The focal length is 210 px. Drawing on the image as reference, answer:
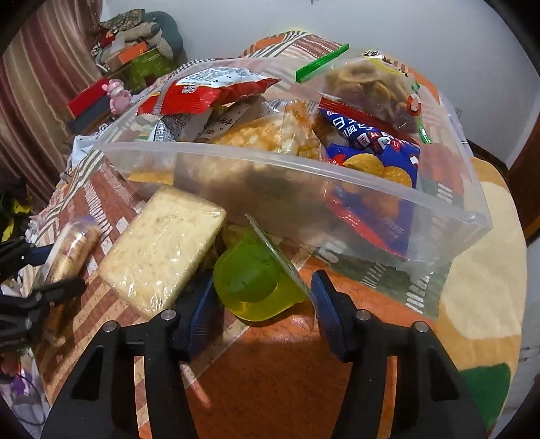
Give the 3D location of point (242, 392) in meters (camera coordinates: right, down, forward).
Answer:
(-0.012, 0.090, 0.085)

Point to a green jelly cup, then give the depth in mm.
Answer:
(253,283), 95 mm

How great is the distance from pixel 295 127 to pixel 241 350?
0.385ft

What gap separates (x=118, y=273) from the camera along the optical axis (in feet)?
0.307

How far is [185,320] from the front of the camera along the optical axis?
0.074 m

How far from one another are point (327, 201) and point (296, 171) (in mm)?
21

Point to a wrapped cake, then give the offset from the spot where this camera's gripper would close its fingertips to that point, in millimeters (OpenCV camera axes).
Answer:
(162,250), offset (-56, -23, -27)

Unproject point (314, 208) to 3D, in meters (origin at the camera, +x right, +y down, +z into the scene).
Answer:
(0.024, -0.007, 0.096)

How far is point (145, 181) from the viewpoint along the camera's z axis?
0.143 meters

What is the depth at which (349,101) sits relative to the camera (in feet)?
0.400

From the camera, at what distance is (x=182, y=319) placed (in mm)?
74

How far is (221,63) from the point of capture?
17.5cm

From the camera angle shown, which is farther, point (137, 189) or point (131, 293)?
point (137, 189)

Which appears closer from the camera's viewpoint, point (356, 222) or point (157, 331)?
point (157, 331)

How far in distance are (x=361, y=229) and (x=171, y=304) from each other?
0.327 ft

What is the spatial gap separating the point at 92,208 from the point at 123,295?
15.9 centimetres

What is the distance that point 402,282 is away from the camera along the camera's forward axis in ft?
0.378

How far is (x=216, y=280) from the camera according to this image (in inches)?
3.90

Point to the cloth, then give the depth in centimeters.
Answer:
[287,354], 9.7 centimeters

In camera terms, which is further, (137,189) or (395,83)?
(137,189)
